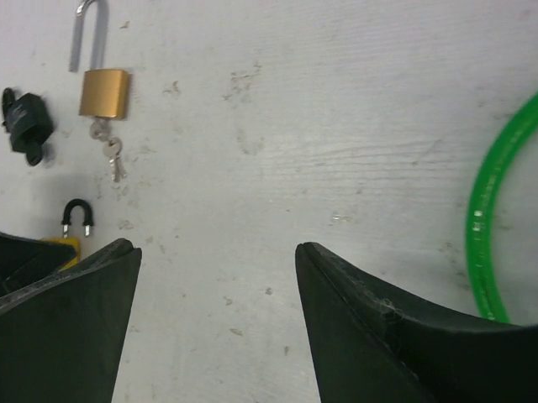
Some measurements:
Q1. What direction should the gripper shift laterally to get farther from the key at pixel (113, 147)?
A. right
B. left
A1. A

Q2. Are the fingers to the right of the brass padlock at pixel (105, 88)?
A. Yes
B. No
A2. A

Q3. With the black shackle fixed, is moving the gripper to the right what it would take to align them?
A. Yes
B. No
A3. B

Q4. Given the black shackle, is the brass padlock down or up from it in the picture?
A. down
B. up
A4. B

